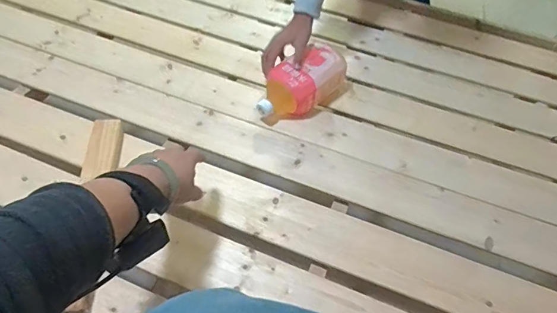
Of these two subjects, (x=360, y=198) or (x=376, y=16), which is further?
(x=376, y=16)

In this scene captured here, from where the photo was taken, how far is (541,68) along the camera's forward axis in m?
0.979

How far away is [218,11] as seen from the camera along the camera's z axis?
3.393 ft

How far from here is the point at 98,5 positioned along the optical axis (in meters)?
1.011

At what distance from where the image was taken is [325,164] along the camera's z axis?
75.1cm

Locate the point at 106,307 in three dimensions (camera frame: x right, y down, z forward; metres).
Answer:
(-0.230, 0.202, 0.562)

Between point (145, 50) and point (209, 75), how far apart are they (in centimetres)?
16.8

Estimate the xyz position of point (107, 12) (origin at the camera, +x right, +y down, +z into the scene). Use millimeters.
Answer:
(-404, -341, 991)

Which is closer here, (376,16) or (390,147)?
(390,147)

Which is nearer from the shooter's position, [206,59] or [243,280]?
[243,280]

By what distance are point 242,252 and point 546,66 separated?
33.21 inches

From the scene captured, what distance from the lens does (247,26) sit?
1.013 m

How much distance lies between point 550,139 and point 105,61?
0.918m

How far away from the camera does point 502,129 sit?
2.753 ft

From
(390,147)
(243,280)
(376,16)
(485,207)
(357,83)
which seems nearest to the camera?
(243,280)

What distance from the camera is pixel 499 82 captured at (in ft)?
3.142

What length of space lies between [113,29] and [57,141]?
1.097 ft

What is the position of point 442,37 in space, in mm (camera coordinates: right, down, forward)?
(408, -297, 1049)

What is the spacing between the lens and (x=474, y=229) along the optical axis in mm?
686

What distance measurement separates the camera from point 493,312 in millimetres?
585

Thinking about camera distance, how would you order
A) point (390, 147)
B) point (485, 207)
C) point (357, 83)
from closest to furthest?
1. point (485, 207)
2. point (390, 147)
3. point (357, 83)

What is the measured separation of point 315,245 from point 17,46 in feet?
2.481

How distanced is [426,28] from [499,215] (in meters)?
0.559
